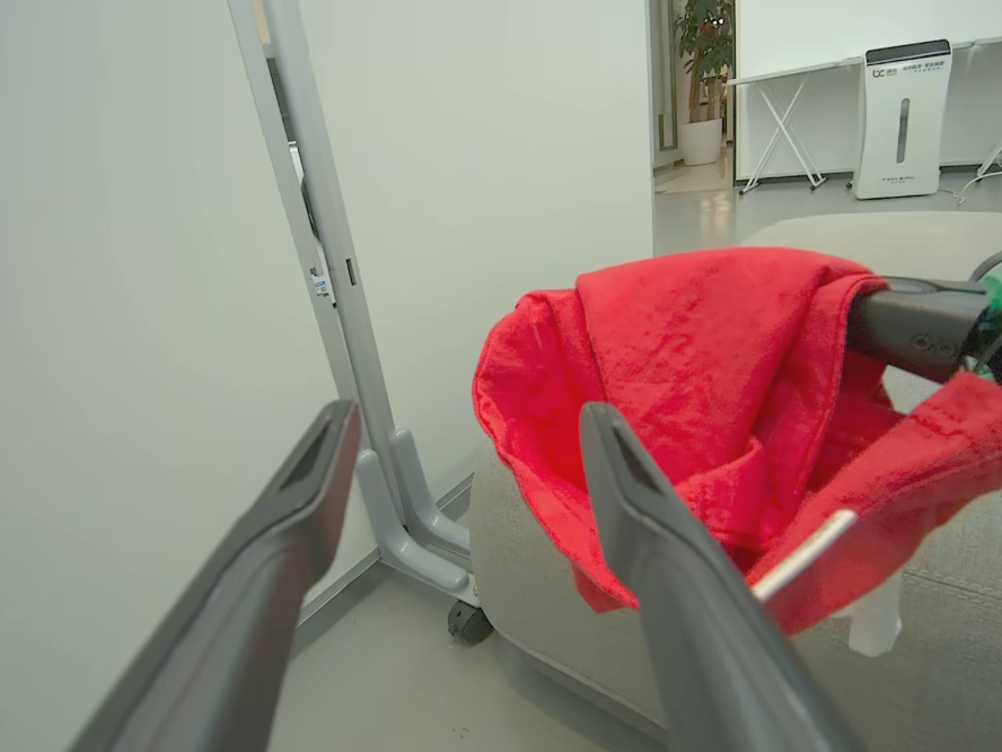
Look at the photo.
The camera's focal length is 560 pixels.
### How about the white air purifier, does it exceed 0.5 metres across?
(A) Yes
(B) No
(B) No

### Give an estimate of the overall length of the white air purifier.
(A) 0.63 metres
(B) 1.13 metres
(A) 0.63 metres

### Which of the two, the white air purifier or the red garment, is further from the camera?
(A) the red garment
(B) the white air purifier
(B) the white air purifier

